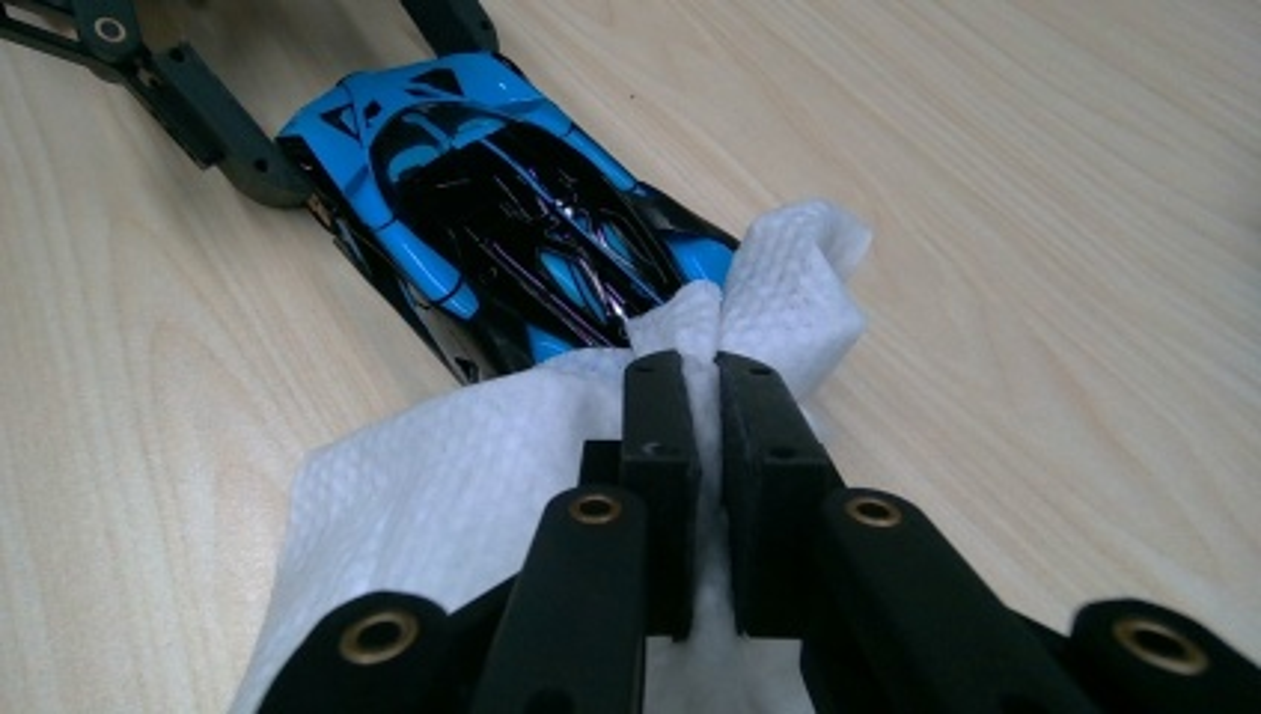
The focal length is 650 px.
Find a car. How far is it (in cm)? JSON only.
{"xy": [518, 245], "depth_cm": 14.4}
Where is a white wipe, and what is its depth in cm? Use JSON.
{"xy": [423, 498], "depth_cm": 9.4}
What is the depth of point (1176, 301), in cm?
19.0
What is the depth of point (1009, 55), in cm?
25.3
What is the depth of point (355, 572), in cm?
9.4
